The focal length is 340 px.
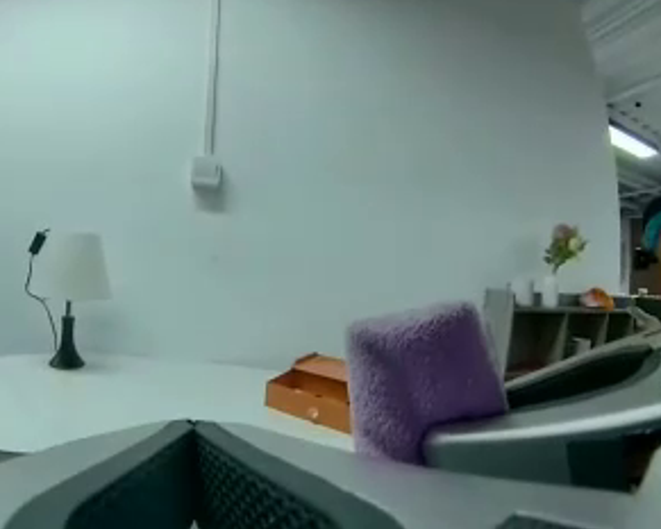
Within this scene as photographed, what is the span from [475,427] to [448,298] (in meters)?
1.204

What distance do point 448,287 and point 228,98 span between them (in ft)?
3.194

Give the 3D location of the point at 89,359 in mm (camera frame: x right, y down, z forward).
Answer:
(-656, 286, 788)

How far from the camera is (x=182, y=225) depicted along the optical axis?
3.141ft

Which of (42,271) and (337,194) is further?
(337,194)

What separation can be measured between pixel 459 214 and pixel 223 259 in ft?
2.775

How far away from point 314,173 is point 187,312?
592 mm

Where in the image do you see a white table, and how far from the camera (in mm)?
(37, 398), 498 mm

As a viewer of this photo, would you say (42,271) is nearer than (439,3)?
Yes

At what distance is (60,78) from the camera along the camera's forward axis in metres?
0.803

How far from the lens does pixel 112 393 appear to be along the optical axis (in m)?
0.621

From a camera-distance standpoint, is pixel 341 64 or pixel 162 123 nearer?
pixel 162 123

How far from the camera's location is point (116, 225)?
88.5 centimetres

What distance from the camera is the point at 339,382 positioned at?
79.5 centimetres

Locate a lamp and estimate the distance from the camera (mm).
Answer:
(69,294), 639 mm

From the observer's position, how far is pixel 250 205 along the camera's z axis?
1031mm

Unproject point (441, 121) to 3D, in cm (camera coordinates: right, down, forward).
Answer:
(42.7, -50.9, 127.7)

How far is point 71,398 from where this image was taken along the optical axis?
0.546 metres

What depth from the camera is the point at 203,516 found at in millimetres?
92
